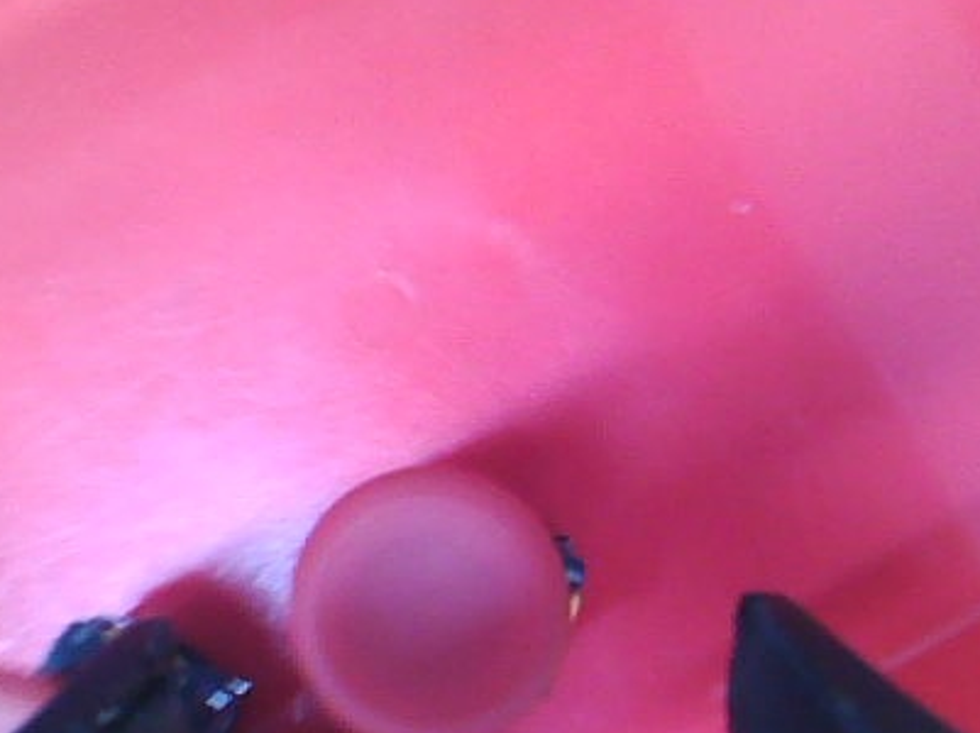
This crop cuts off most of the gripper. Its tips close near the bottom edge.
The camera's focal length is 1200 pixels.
forward distance from the jaw tips along the gripper's pointing direction to the red plastic tray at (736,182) (m): 0.141
gripper lateral delta to the red plastic tray (m; use signs: + is right): +0.054
required vertical fingertip shift to the red plastic tray, wrist frame (m; count up as positive): +0.022
